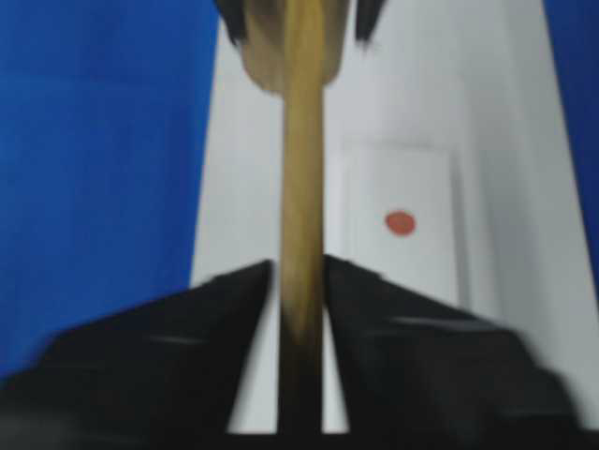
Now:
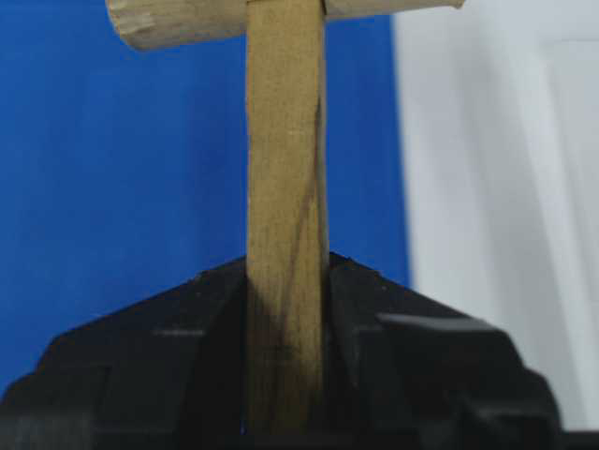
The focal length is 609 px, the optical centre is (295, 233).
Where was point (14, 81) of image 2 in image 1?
out of view
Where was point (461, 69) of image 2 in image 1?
[271, 166]
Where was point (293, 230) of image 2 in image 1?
moved
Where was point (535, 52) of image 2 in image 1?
[342, 155]
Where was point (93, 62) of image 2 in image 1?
out of view
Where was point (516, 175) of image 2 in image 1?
hidden
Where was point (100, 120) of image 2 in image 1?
out of view
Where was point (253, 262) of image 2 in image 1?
moved
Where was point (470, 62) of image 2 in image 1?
[280, 159]
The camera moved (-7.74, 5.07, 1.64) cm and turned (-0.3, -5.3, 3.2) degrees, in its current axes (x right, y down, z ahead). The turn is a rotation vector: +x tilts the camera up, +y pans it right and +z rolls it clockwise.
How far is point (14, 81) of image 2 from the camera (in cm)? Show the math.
In image 1: out of view, so can't triangulate
Depth ≈ 35.7 cm
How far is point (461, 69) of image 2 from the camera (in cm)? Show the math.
In image 1: (271, 166)
Lens distortion: small
With the camera's turn undone = (271, 166) rotated by (0.3, 5.3, -3.2) degrees = (324, 163)
Parallax in x = 324 − 461 = -137 px
Pixels from centre = 324 − 295 = 29 px
Depth = (focal length × move right − pixels from centre × move ahead) ÷ parallax = (609 × (-7.74) − 29 × 1.64) ÷ (-137) = (-4713.66 − 47.56) ÷ (-137) = -4761.22 ÷ (-137) = 34.8 cm
